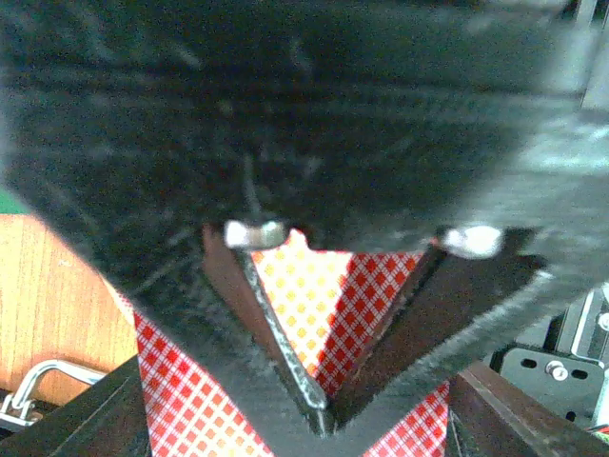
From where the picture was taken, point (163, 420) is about 77 mm away.
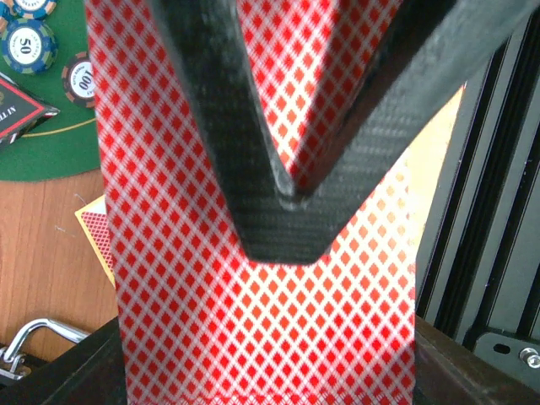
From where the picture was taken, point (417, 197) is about 232 mm away.
